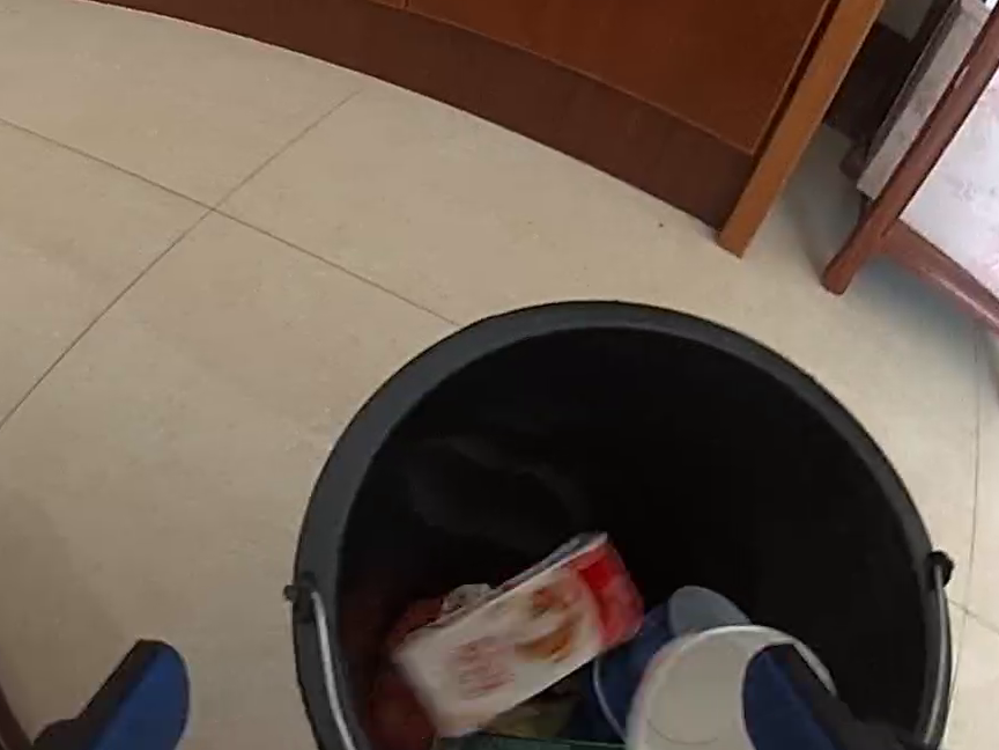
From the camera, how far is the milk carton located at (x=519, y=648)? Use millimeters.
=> 325
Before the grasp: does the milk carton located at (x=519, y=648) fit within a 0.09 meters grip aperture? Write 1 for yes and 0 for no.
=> 1
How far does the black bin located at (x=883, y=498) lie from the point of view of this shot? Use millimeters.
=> 253
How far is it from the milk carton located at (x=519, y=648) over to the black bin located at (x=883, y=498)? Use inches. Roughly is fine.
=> 7
